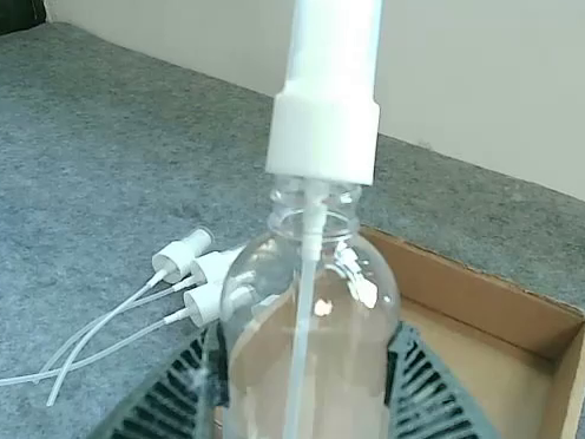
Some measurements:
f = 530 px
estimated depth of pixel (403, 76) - 19 in
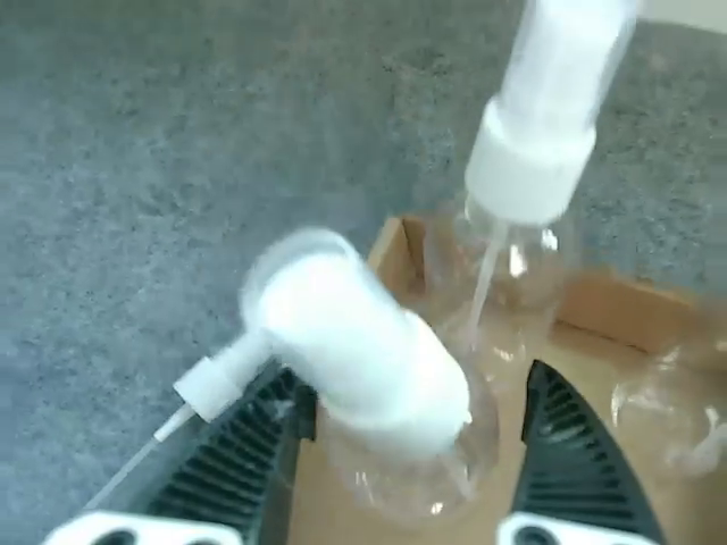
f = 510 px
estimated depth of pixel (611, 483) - 3 in
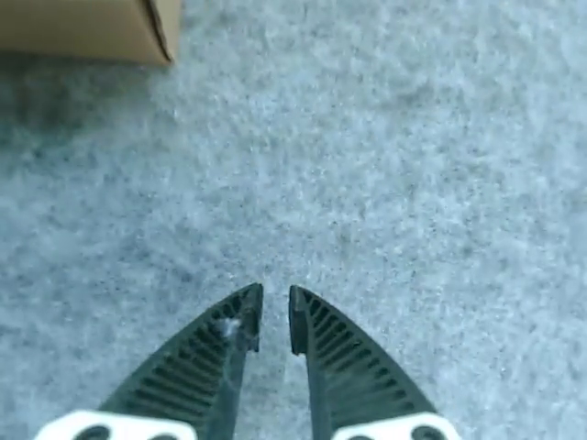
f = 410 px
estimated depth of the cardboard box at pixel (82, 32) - 5 in
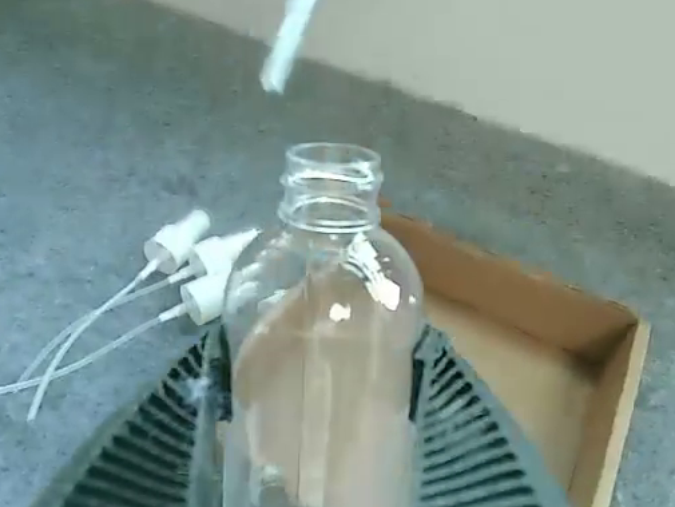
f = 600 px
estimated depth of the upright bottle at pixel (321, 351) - 4 in
